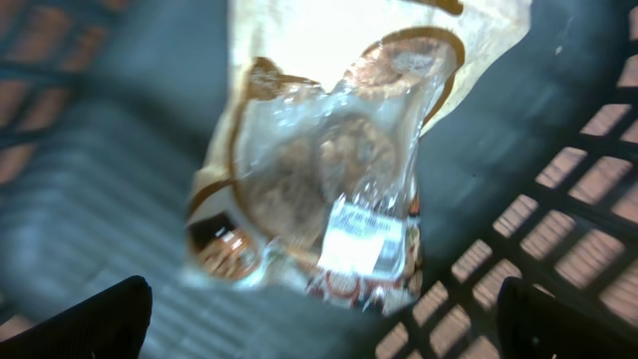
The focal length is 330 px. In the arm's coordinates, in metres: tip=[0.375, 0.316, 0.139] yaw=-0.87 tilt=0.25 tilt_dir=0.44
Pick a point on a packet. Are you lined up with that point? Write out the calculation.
Packet: at (313, 183)
Where the gripper would land: (307, 205)
Gap right in the picture ≈ 0.003 m
Gap up in the picture ≈ 0.012 m
Picture right, in the arm's axes = (cos(yaw), sin(yaw)) = (cos(-0.87), sin(-0.87)) = (0.645, -0.764)
Picture up, in the arm's axes = (-sin(yaw), cos(yaw)) = (0.764, 0.645)
Move = gap right × picture right + gap up × picture up = 0.003 × (0.645, -0.764) + 0.012 × (0.764, 0.645) = (0.011, 0.005) m
New position = tip + move = (0.375, 0.316) + (0.011, 0.005) = (0.386, 0.321) m
Distance to move = √(0.011² + 0.005²) = 0.012 m
Lined up (within 0.02 m)? 0.012 < 0.02, so yes
